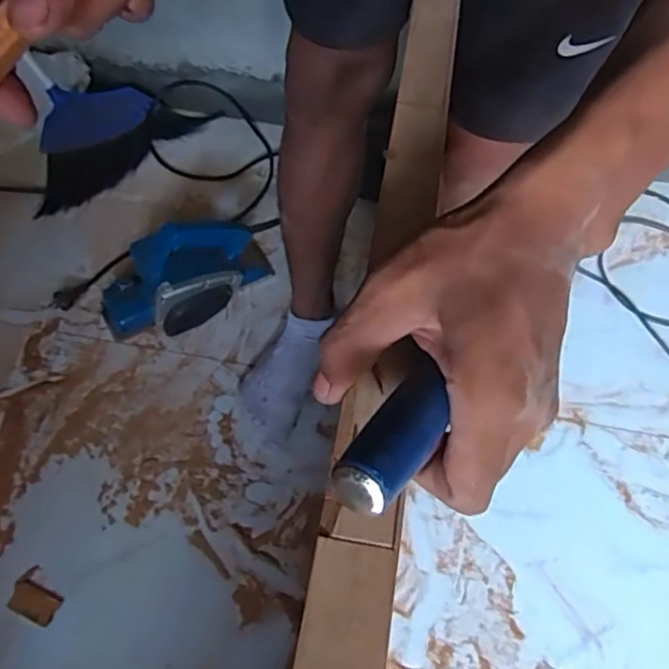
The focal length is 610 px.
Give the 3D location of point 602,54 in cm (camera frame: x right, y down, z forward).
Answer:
(19.4, -20.3, 44.0)

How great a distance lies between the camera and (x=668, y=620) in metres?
0.793

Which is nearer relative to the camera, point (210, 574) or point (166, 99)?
point (210, 574)

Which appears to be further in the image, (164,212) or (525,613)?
(164,212)

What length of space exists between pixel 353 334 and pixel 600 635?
2.375 feet

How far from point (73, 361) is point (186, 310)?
0.192m

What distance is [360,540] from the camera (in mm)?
242

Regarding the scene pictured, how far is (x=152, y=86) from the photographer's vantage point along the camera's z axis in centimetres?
118.8

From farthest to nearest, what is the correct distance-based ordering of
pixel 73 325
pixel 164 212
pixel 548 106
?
1. pixel 164 212
2. pixel 73 325
3. pixel 548 106

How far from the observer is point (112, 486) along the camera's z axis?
0.847 meters

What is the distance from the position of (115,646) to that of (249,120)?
0.980m

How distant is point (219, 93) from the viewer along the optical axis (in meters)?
1.232

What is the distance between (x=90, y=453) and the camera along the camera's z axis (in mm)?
868

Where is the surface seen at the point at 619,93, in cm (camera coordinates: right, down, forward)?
(11.4, -9.7, 24.4)

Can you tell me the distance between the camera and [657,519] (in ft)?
2.830

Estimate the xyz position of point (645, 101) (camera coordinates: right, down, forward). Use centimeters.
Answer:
(12.3, -9.3, 24.2)

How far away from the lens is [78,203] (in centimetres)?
111.9

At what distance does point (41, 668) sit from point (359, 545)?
676mm

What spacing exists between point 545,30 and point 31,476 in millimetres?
823

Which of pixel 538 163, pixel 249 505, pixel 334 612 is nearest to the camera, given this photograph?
pixel 334 612

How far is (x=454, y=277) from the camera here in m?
0.245

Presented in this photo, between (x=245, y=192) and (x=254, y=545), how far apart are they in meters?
0.649
